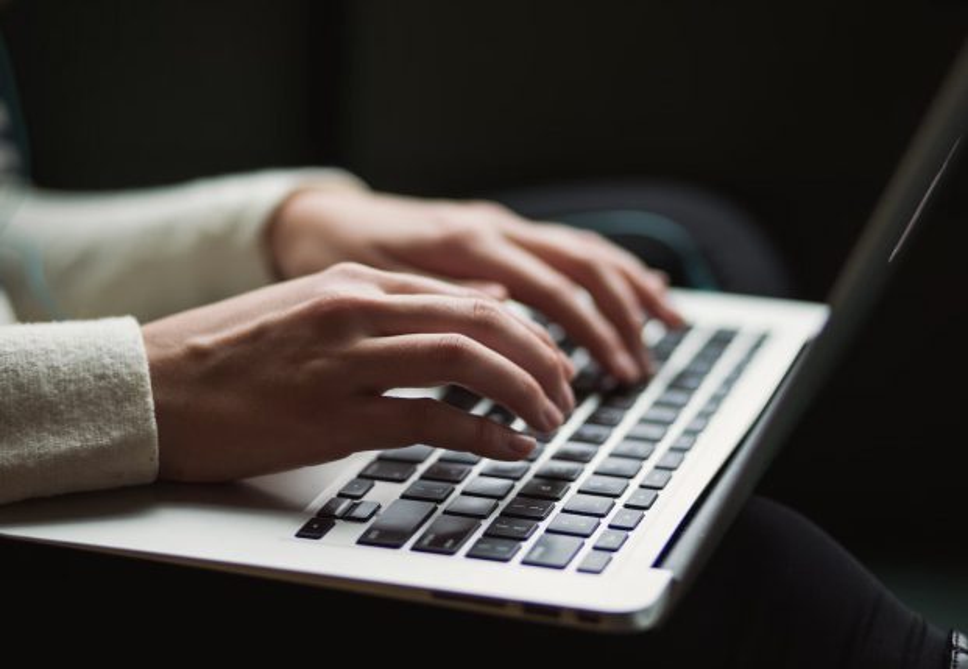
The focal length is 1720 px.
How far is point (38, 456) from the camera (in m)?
0.692
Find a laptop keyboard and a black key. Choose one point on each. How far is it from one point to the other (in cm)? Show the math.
Laptop keyboard: pixel (540, 479), depth ~ 71.6 cm
Black key: pixel (398, 524), depth ~ 67.8 cm
Offset in the image plane ~ 5.9 cm
Depth offset = 71.6 - 67.8 = 3.8 cm
Total distance = sqrt(offset in the image plane**2 + depth offset**2) = sqrt(5.9**2 + 3.8**2) = 7.0 cm
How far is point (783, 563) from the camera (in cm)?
71.6
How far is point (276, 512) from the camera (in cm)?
69.6
